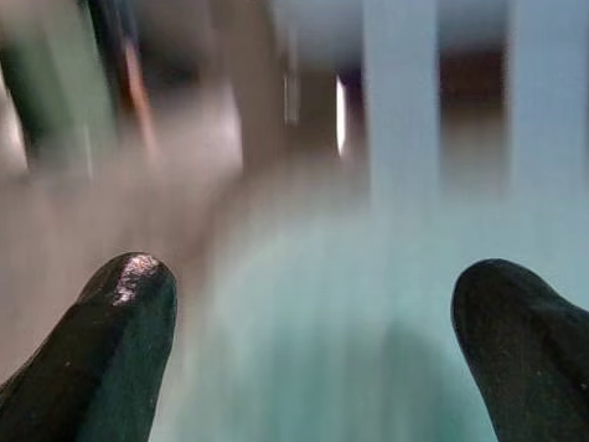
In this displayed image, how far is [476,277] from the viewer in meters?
0.097

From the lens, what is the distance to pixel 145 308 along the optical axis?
81 mm

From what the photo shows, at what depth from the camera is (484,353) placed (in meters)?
0.092

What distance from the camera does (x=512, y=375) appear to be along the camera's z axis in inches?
3.18

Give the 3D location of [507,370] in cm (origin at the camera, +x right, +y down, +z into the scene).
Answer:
(3.5, 2.5, 8.2)

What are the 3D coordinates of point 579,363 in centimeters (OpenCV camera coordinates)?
(3.8, 1.9, 6.7)

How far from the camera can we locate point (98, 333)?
7.1cm

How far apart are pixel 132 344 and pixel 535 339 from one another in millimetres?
61

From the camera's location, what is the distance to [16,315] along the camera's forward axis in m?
0.814

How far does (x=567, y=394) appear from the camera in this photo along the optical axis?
0.066 meters

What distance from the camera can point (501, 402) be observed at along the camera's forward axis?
0.085m

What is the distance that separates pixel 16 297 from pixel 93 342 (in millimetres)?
894

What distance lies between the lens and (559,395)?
6.7cm

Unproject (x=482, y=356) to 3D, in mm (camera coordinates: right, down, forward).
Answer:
(35, 26, 93)
